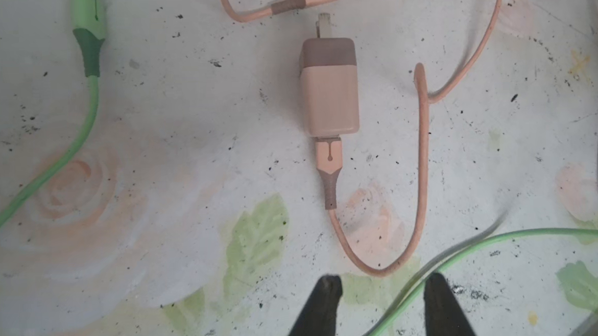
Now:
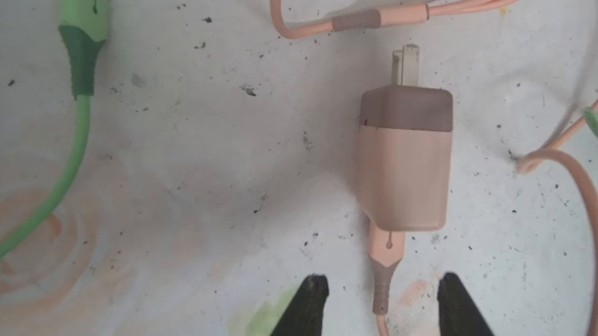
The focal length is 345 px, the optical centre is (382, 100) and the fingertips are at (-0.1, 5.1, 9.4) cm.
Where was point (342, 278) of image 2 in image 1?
[300, 191]
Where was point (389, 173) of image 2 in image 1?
[312, 97]
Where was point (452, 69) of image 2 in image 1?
[368, 33]
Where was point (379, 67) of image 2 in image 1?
[311, 36]
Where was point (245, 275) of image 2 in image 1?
[227, 194]
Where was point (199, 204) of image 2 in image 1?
[188, 146]
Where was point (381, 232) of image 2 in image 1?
[323, 151]
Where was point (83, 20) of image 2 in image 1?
[89, 25]
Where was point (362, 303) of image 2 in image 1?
[317, 208]
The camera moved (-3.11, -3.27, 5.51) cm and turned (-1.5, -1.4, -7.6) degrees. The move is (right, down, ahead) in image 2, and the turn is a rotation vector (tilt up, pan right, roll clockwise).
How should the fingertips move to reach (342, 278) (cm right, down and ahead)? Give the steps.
In image 1: (300, 191)
Lens distortion: small
With the camera's turn undone = (300, 191) rotated by (1.5, 1.4, 7.6) degrees = (299, 170)
Disparity in y = 170 − 278 = -108 px
Pixels from centre = 170 − 100 = 70 px
Depth = (focal length × move down − pixels from centre × move ahead) / disparity = (345 × (-3.27) − 70 × 5.51) / (-108) = (-1128.15 − 385.7) / (-108) = -1513.85 / (-108) = 14.0 cm
Right of the camera ≈ -1.6 cm
Down from the camera ≈ 6.8 cm
Offset = (right, down, depth) − fingertips = (-1.6, 6.8, 14.0) − (-0.1, 5.1, 9.4) = (-1.5, 1.7, 4.6) cm
Between the fingers? no
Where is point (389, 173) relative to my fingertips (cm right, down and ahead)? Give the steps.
In image 1: (312, 97)
Lens distortion: small
With the camera's turn undone = (312, 97) rotated by (1.5, 1.4, 7.6) degrees = (322, 79)
Disparity in y = 79 − 173 = -94 px
Pixels from centre = 79 − 100 = -21 px
Depth = (focal length × move down − pixels from centre × move ahead) / disparity = (345 × (-3.27) − (-21) × 5.51) / (-94) = (-1128.15 − (-115.71)) / (-94) = -1012.44 / (-94) = 10.8 cm
Right of the camera ≈ 0.2 cm
Down from the camera ≈ 2.1 cm
Offset = (right, down, depth) − fingertips = (0.2, 2.1, 10.8) − (-0.1, 5.1, 9.4) = (0.3, -3.0, 1.4) cm
Between the fingers? no
